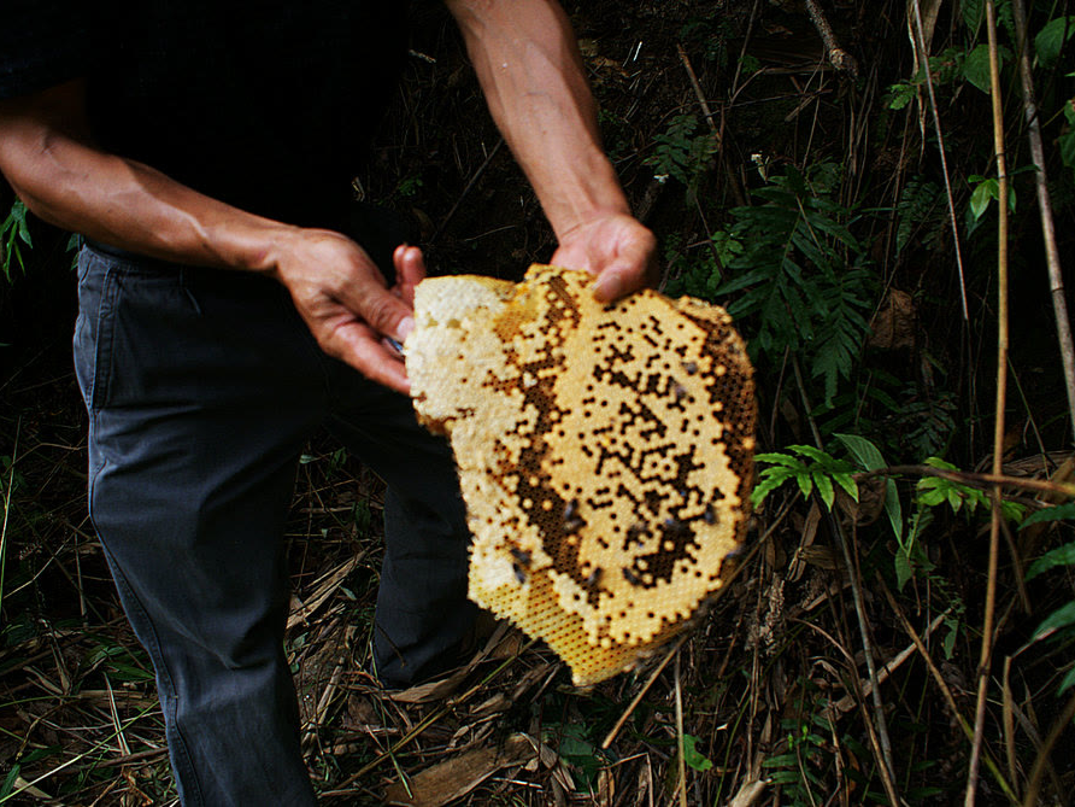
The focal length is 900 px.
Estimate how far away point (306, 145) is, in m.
0.691
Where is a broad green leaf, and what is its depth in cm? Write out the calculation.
Position in the image: (876, 463)
Opposite edges: (853, 434), (903, 536)
Size in the image = √((903 − 853)² + (536 − 434)²) = 114 px
Actual size ≈ 9.0 cm
Depth = focal length × actual size / size in the image = 900 × 9.0 / 114 = 71.1 cm
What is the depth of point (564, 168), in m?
0.654
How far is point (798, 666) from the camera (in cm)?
82.7
